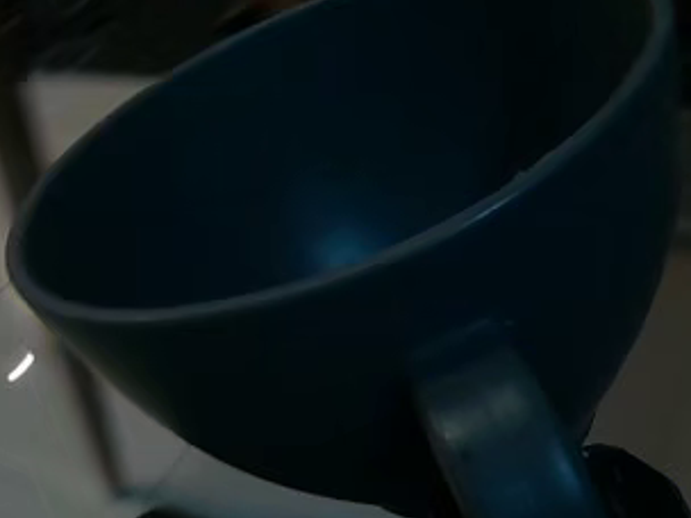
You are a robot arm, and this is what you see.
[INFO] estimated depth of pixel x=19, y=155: 85.5 centimetres.
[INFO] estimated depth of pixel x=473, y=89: 16.4 centimetres.
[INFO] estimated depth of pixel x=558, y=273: 9.4 centimetres.
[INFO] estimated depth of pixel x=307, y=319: 8.8 centimetres.
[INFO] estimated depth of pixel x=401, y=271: 8.6 centimetres.
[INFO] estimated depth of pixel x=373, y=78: 16.9 centimetres.
